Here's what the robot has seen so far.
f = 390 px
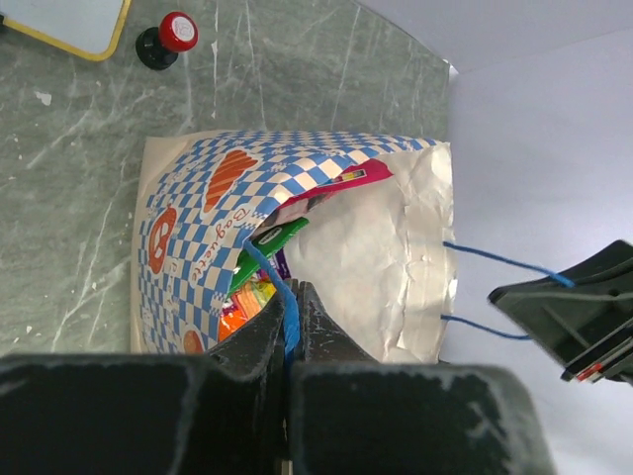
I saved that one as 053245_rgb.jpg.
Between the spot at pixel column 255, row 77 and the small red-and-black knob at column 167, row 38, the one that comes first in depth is the small red-and-black knob at column 167, row 38.
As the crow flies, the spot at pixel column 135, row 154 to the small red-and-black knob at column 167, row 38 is 5.0 in.
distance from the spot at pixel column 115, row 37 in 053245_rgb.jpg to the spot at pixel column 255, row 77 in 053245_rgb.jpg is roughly 7.8 in
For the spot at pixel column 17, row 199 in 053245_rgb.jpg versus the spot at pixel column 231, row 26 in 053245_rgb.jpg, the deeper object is the spot at pixel column 231, row 26 in 053245_rgb.jpg.
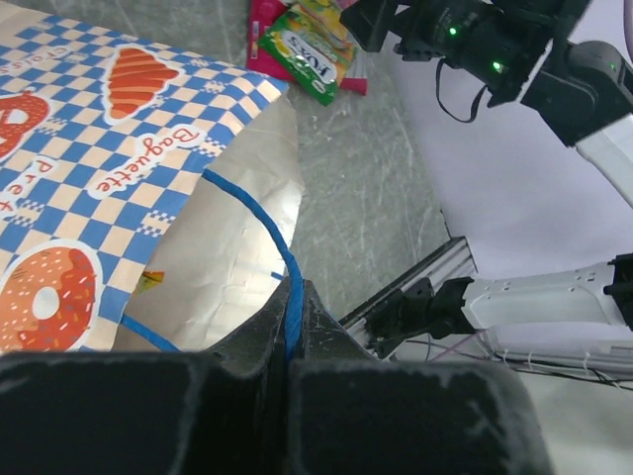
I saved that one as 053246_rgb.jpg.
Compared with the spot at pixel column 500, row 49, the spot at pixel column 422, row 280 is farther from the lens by 16.6 in.
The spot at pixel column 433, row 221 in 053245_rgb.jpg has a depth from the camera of 15.1 in.
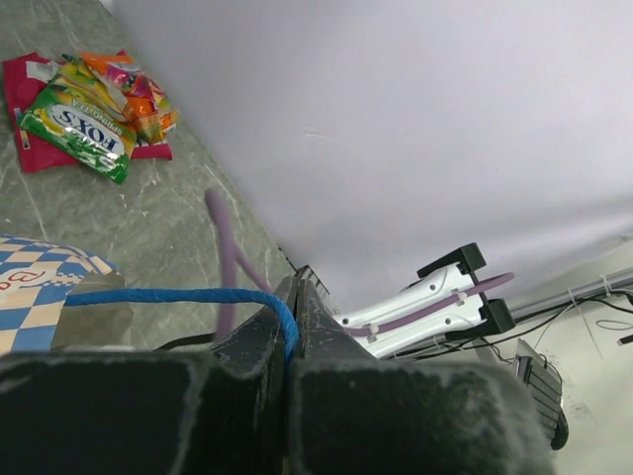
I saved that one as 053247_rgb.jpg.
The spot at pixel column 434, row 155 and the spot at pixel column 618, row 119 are 12.0 in apart.
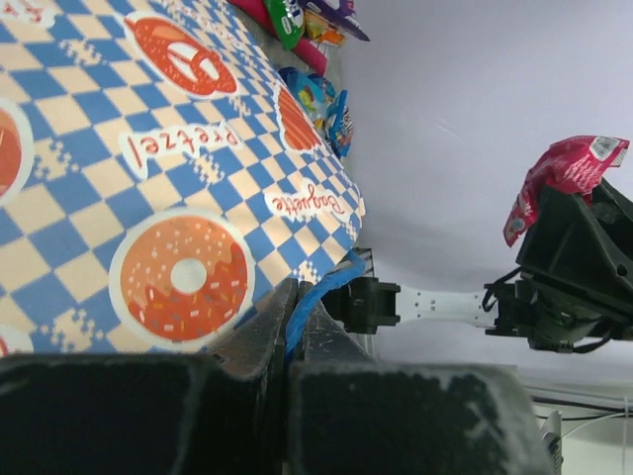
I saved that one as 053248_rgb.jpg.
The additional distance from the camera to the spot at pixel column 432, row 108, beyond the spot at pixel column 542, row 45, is 4.4 in.
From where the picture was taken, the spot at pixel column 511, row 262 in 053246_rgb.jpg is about 33.1 in away.
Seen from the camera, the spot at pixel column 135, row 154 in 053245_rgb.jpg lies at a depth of 16.8 in.
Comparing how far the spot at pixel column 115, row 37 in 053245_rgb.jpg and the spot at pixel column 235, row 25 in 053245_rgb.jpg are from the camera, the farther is the spot at pixel column 235, row 25 in 053245_rgb.jpg.
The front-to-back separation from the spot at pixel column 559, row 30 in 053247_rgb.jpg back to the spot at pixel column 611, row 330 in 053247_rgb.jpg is 7.7 in.
